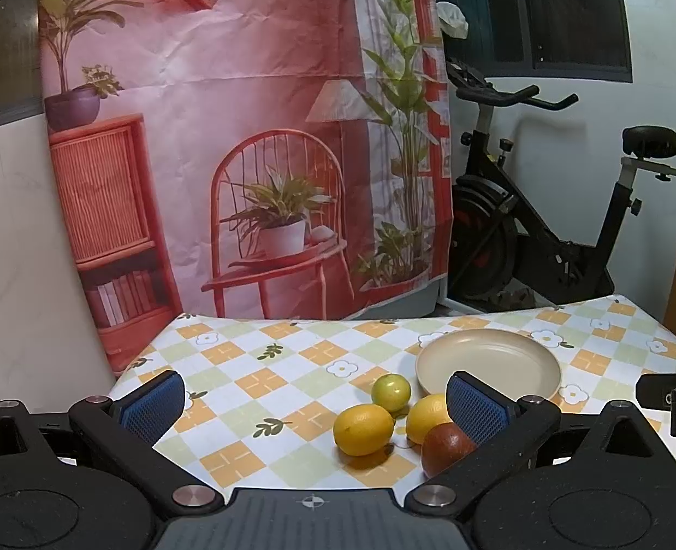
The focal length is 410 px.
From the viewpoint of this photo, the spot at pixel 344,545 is 5.0 cm away.
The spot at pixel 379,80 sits 116.1 cm from the camera.
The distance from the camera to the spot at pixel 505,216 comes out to 141.4 cm.
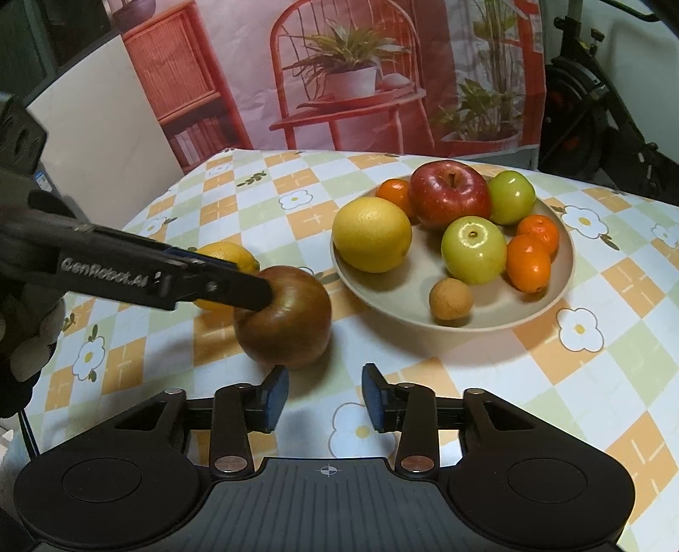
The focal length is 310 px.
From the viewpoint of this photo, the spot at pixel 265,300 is 16.7 cm away.
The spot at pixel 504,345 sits 18.1 cm from the camera.
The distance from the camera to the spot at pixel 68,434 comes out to 20.9 cm.
